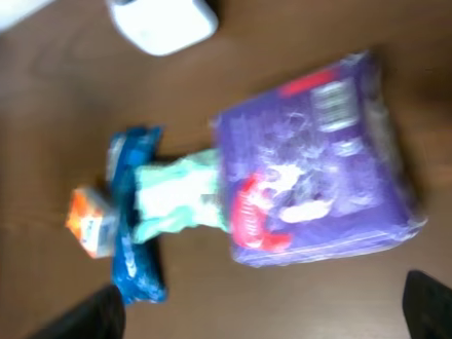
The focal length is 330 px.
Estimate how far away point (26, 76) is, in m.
0.51
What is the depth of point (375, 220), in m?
0.20
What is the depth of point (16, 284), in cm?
46.8
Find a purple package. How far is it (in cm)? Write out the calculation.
Location: (321, 204)
Edges: (282, 85), (334, 257)
Span in the image = √((334 - 282)² + (257 - 85)²) = 180 px
True span ≈ 12.7 cm
Distance from the camera = focal length × true span / span in the image = 330 × 12.7 / 180 = 23.3 cm
